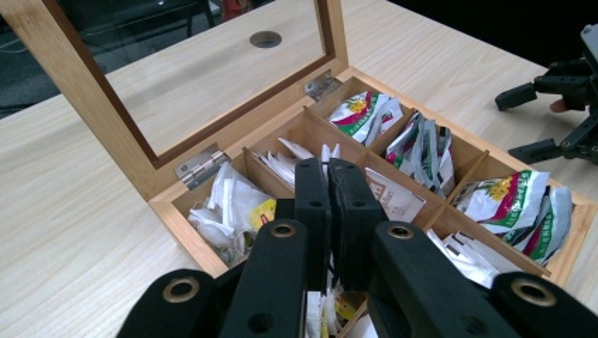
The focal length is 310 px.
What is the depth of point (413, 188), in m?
0.226
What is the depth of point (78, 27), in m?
0.162
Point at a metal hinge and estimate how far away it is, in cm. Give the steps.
Location: (200, 166)
Endpoints: (182, 180), (221, 152)
Apparent size = √((221 - 182)² + (180 - 152)²) = 48 px
Actual size ≈ 3.6 cm
Depth = focal length · actual size / apparent size = 310 · 3.6 / 48 = 23.2 cm
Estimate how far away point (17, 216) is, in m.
0.288
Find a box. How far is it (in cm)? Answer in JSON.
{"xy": [277, 111], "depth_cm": 26.7}
